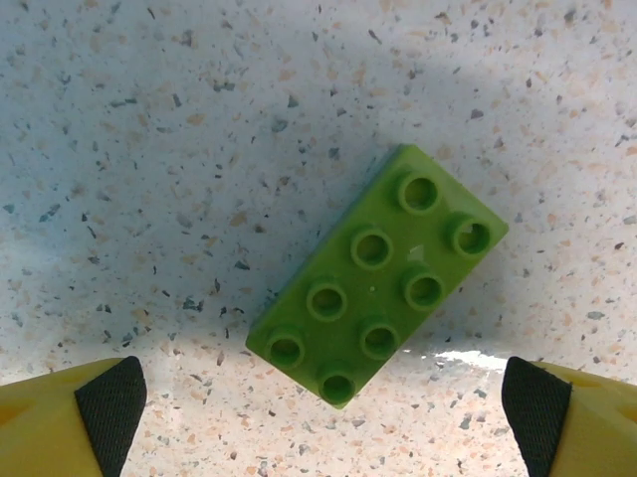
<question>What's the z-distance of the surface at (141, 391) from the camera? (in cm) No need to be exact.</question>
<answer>9</answer>
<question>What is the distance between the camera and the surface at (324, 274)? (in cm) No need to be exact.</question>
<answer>9</answer>
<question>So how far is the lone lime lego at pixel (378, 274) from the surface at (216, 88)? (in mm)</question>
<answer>58</answer>
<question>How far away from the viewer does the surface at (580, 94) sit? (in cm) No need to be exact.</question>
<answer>9</answer>
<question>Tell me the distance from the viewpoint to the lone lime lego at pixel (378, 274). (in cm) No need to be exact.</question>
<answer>9</answer>
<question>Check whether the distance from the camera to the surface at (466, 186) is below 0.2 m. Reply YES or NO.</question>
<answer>YES</answer>
